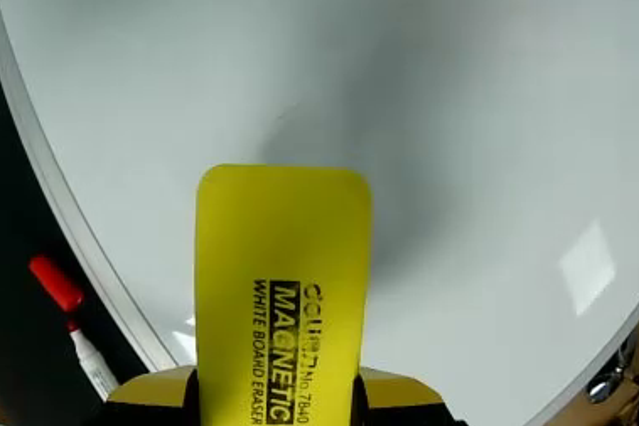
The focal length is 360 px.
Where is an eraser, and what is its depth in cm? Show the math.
Position in the image: (284, 314)
Endpoints: (194, 328), (363, 333)
Apparent size = √((363 − 194)² + (333 − 328)²) = 169 px
Actual size ≈ 4.5 cm
Depth = focal length × actual size ÷ apparent size = 360 × 4.5 ÷ 169 = 9.6 cm
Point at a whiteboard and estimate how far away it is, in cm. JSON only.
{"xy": [402, 59], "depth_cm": 16.9}
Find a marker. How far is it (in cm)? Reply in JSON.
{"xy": [93, 364], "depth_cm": 17.9}
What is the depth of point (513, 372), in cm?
17.2
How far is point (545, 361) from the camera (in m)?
0.170
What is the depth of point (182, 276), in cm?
17.8
